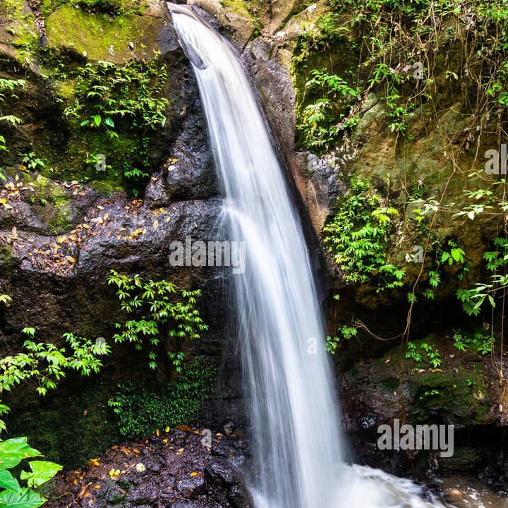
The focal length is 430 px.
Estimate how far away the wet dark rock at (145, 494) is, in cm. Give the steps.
Edge pixels: (127, 496), (159, 496)
Physical size: about 34.5 cm
Apparent size = 159 - 127 = 32 px
Distance from the camera = focal length * physical size / apparent size = 430 * 34.5 / 32 = 463.6 cm
